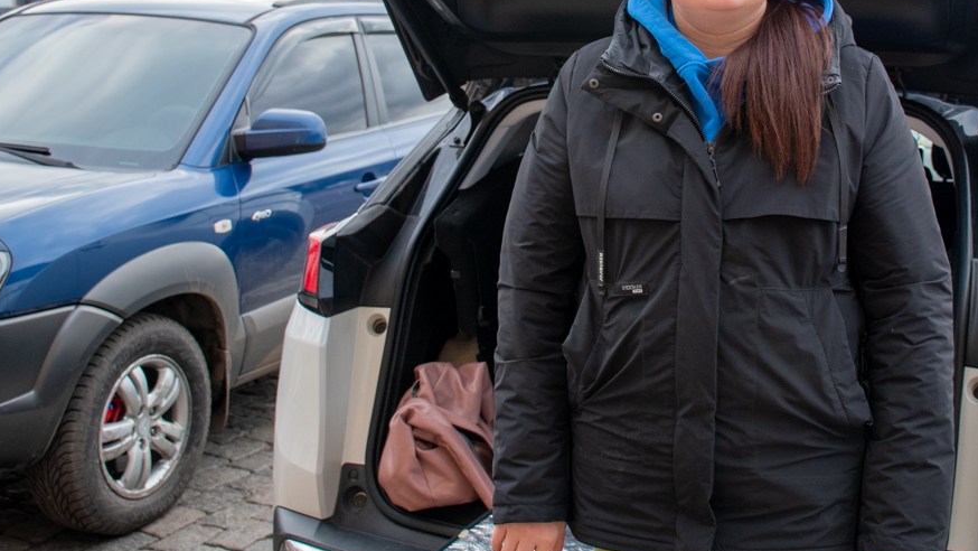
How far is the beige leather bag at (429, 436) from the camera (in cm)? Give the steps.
Opposite edges: (435, 362), (435, 507)
Real size ≈ 35.4 cm
Size in the image = 507 - 362 = 145 px
Focal length ≈ 1120 px
Distance = focal length · real size / size in the image = 1120 · 35.4 / 145 = 273.4 cm
